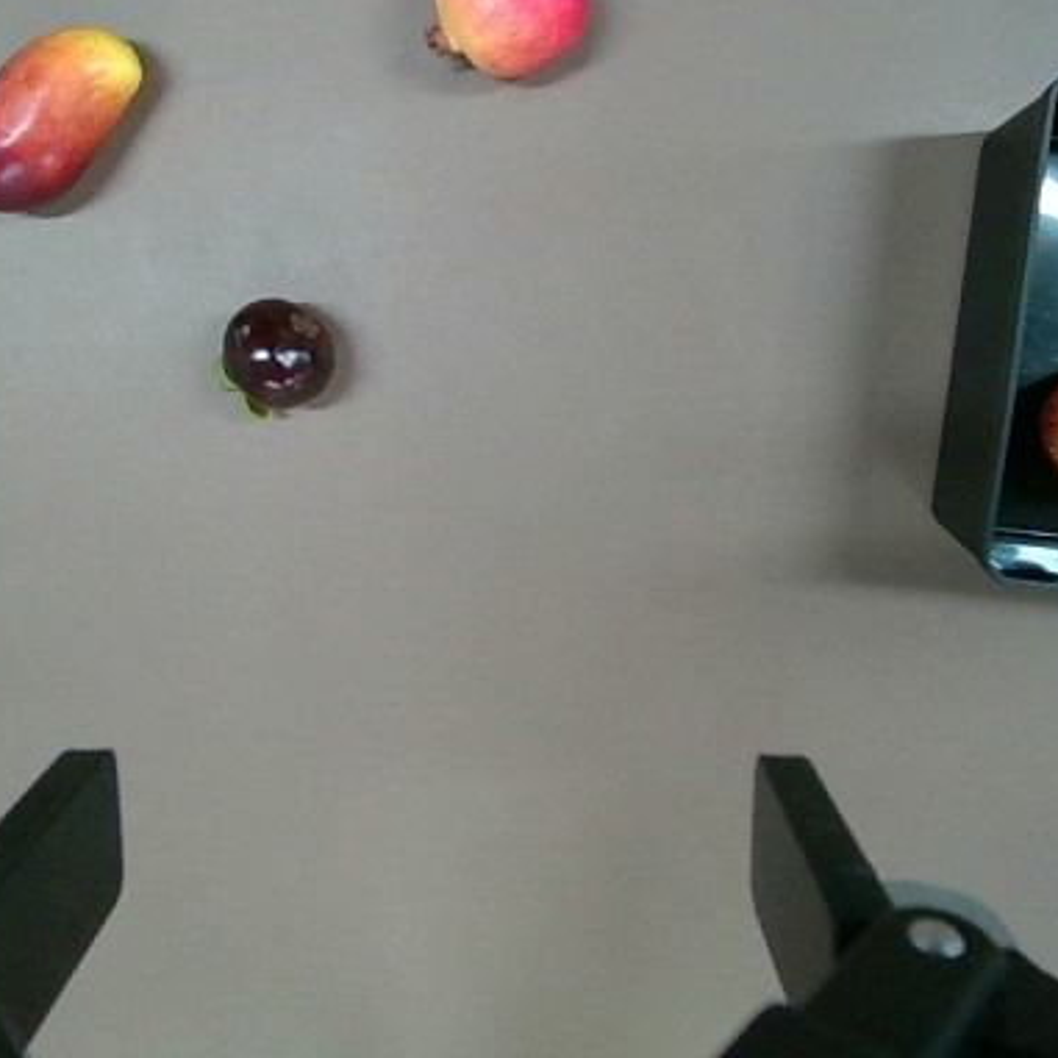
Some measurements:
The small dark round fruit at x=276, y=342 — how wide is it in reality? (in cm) 6.1
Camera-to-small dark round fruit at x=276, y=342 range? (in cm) 57.1
